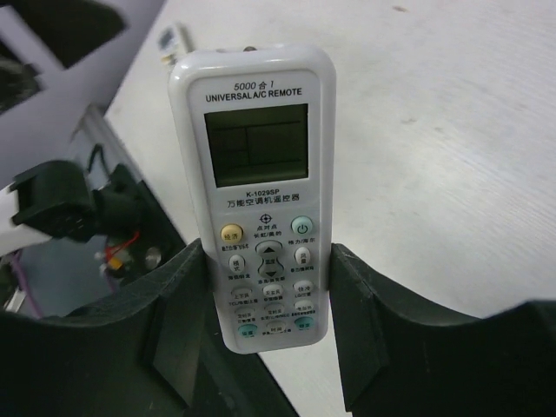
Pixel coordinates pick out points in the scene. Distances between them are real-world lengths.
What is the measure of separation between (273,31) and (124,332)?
0.41m

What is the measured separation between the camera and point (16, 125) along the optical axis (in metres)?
0.59

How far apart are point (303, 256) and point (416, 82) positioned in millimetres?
240

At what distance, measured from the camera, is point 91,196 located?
1.368 feet

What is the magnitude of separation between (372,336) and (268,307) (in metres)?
0.06

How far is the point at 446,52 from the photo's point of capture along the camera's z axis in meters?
0.29

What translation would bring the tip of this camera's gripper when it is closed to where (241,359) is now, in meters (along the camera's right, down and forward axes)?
(-0.033, 0.140, 0.208)

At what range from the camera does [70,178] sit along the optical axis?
15.57 inches

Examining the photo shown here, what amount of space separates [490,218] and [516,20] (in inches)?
6.07

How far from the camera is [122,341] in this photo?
0.06 metres

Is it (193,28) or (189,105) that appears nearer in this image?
(189,105)

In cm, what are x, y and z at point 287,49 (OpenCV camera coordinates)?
(0.3, -4.4, 9.6)

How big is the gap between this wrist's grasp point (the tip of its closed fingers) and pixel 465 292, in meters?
0.18

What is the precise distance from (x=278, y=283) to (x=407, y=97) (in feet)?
0.78

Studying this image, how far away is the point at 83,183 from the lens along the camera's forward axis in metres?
0.41

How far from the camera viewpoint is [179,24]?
514 millimetres

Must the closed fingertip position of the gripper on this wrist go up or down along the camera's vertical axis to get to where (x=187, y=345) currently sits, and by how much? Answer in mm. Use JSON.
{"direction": "down", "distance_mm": 25}

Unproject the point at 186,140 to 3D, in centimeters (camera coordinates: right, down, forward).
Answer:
(-2.7, -2.0, 10.3)

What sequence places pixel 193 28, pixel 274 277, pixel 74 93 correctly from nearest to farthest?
pixel 274 277
pixel 193 28
pixel 74 93

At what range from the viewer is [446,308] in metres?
0.08

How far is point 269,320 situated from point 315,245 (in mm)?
40

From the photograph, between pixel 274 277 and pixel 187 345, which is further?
pixel 274 277

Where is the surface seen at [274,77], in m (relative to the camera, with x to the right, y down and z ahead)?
(-0.001, -0.037, 0.096)

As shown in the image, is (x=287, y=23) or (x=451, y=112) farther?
(x=287, y=23)

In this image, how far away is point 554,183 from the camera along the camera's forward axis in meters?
0.23

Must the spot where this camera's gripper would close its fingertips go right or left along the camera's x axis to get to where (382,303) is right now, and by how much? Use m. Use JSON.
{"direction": "right", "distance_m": 0.028}

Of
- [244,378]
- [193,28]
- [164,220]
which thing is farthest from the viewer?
[193,28]
